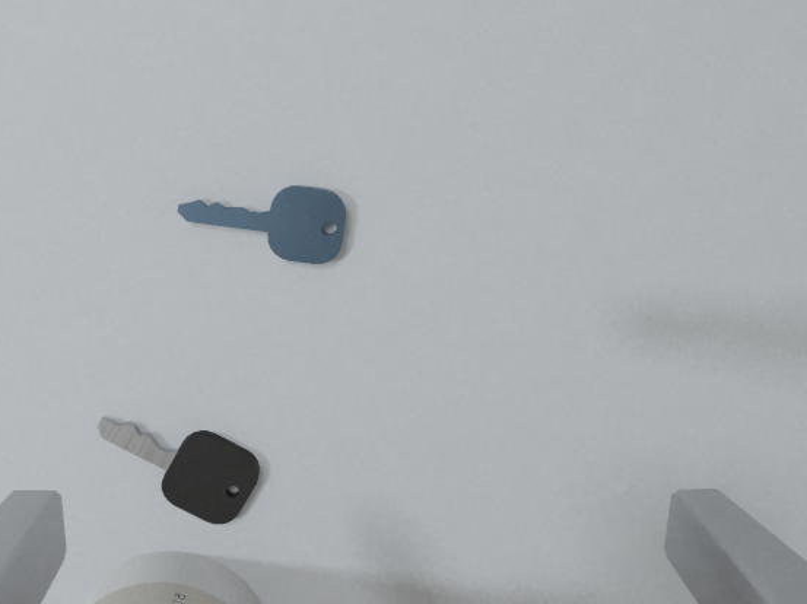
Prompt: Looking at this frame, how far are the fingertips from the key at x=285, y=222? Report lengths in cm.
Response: Around 11.5 centimeters, I'd say.

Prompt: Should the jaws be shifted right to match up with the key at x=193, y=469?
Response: no

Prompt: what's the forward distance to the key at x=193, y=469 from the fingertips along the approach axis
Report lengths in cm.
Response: That'd be 11.0 centimeters.

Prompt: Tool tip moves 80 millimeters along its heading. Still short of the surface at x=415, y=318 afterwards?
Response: yes

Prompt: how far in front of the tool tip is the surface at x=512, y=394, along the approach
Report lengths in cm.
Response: About 11.2 centimeters, forward only.

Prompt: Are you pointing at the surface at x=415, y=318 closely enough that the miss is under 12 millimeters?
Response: no

